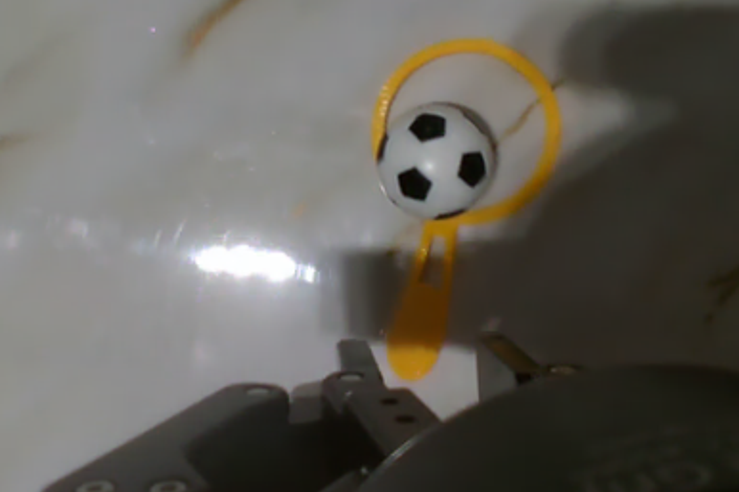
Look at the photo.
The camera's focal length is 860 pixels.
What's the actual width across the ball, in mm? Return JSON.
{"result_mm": 34}
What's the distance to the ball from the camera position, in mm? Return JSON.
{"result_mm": 252}
